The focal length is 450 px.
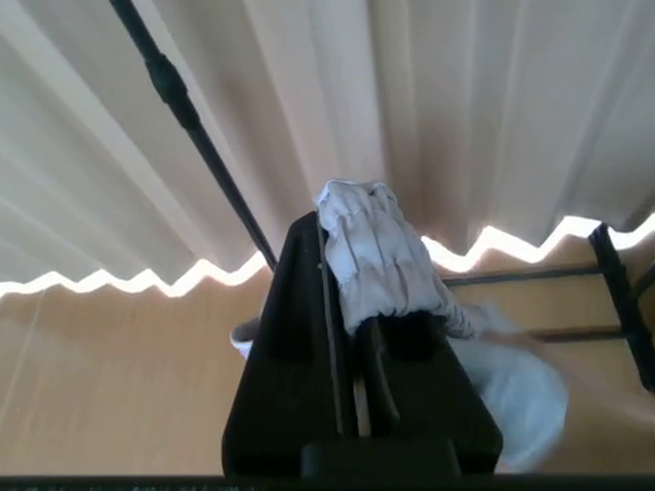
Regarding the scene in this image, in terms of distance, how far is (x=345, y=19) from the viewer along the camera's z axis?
1.736ft

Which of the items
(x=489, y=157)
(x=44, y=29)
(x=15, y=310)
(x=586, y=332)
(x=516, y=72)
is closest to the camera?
(x=44, y=29)

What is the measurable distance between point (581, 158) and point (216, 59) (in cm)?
69.0

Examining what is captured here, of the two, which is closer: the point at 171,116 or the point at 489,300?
the point at 171,116

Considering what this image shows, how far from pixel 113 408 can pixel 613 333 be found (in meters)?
1.252

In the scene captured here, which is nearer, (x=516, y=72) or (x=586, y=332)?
(x=516, y=72)

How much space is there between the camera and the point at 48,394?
124.0 centimetres

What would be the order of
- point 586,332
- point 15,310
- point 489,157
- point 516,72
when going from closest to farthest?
point 516,72 < point 489,157 < point 586,332 < point 15,310

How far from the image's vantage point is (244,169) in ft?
2.801

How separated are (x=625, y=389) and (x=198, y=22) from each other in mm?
1074

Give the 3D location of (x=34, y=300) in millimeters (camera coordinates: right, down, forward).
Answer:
(-968, 182, 1404)

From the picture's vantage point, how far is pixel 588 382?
3.232 ft

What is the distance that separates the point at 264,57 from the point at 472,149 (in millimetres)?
396

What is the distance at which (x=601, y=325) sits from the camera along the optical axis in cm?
103.9

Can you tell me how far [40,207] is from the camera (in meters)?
0.967

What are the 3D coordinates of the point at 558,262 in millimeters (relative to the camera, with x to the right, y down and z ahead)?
(564, 41, 1121)

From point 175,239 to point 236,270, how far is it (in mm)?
196

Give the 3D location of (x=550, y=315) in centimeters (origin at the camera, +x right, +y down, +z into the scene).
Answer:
(51.9, 16.3, 106.9)

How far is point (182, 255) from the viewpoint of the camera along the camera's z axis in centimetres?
124.1

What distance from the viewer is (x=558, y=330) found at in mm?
1050

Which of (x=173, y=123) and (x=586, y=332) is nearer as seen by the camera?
(x=173, y=123)

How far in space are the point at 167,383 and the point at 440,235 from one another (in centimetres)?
81.8

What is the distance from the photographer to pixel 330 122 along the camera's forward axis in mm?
767
